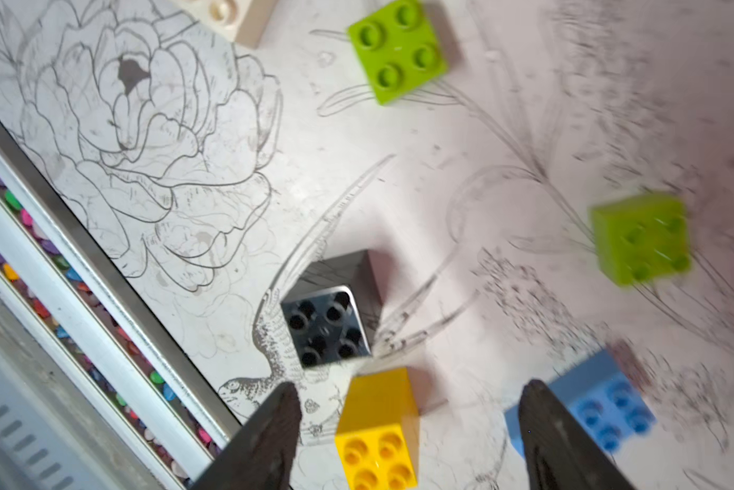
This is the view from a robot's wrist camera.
Looking down the gripper's axis, the fingertips are behind the lime brick at pixel <394, 40> by 90 millimeters.
I can touch the yellow brick at pixel <377, 427> with my fingertips by moving 15 millimeters to the left, 68 millimeters down and 37 millimeters forward.
Lining my fingers up with the lime brick at pixel <394, 40> takes a sideways move of 7 millimeters to the left.
